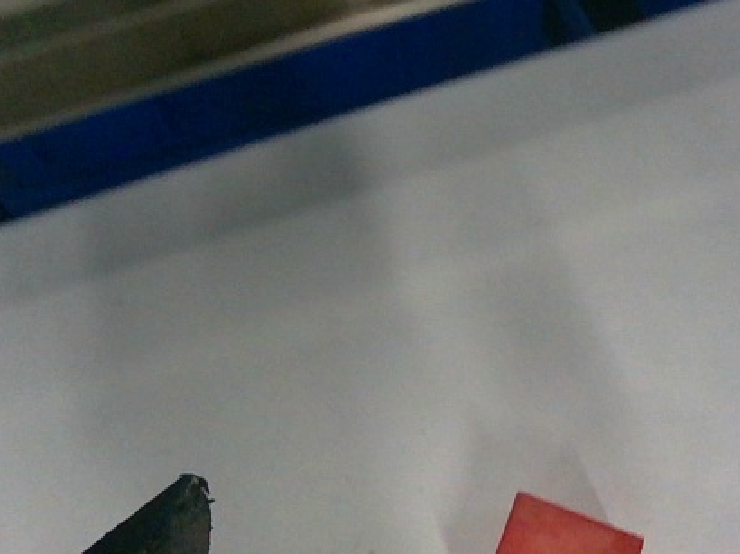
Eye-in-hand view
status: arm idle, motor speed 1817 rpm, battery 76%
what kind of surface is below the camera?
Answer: it's a plain, pale surface with some soft shadows on it.
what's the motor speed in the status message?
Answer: 1817 rpm
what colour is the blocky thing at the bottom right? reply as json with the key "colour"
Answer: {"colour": "red"}
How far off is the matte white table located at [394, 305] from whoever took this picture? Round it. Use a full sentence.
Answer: Measured from the camera, the matte white table located at [394, 305] is 0.26 metres away.
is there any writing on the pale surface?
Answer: no, none visible
